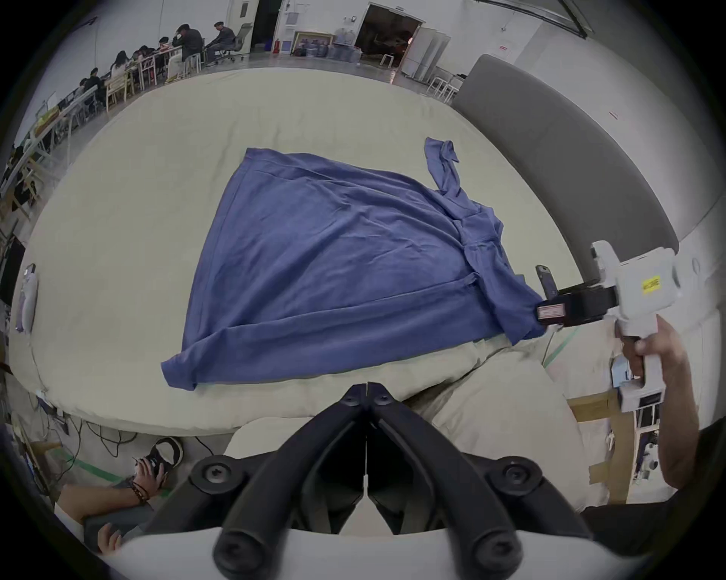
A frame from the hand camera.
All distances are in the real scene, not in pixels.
The estimated distance from pixel (450, 392) to pixel (239, 249) is 347 mm.
Judging by eye, pixel (354, 310) is 246 mm from the camera.
Looking through the camera, pixel (450, 392) is about 275 mm away.
